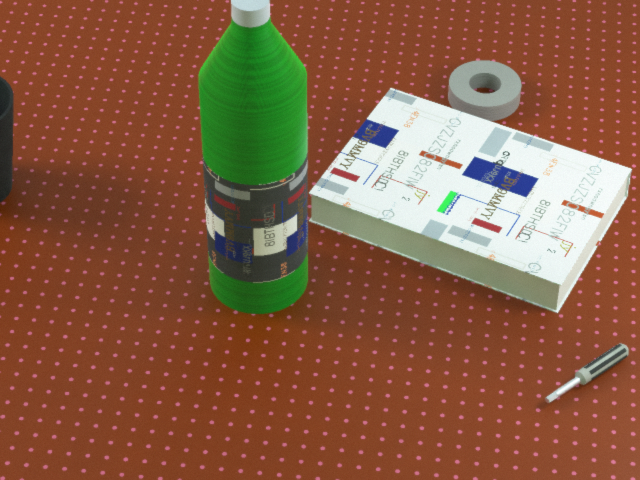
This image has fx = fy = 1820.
Q: What's the length of the vector from the screwdriver at <593, 369> to the book at <471, 198>?
A: 0.21 meters
Q: So is the book at <471, 198> further from the camera than 4 meters, would you say?
A: Nope
Q: I need to know which of the surface at <314, 118> and the bottle at <255, 164> is farther from the camera.
A: The surface at <314, 118>
